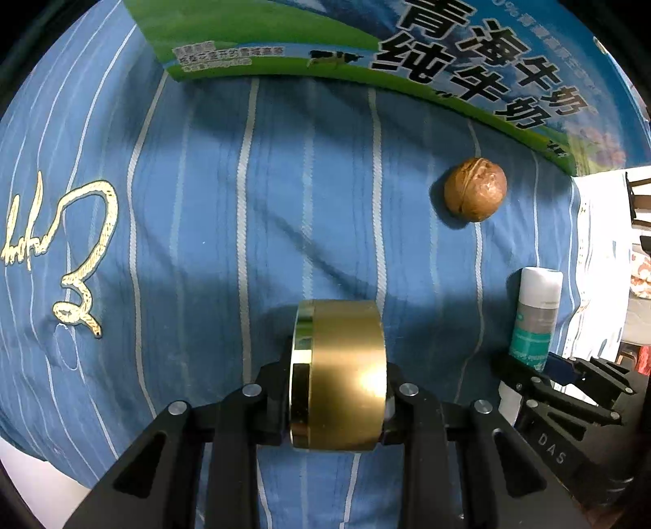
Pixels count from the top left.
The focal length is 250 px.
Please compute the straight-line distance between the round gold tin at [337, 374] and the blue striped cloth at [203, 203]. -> approx 3.5 inches
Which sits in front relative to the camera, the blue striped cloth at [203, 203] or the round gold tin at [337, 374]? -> The round gold tin is closer to the camera.
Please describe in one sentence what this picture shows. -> A black gripper is positioned around a shiny gold cylindrical object above a blue striped cloth, with a small brown nut-like object, a white-capped green and grey container and a colourful printed package nearby.
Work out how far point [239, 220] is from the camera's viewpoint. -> The depth is 4.1 inches.
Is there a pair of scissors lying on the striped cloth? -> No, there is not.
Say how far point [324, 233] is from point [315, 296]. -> 1.1 inches
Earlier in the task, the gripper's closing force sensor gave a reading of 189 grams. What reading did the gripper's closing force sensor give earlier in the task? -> The sensor gave a reading of 189 grams.
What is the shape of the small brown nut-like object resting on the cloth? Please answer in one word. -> Round
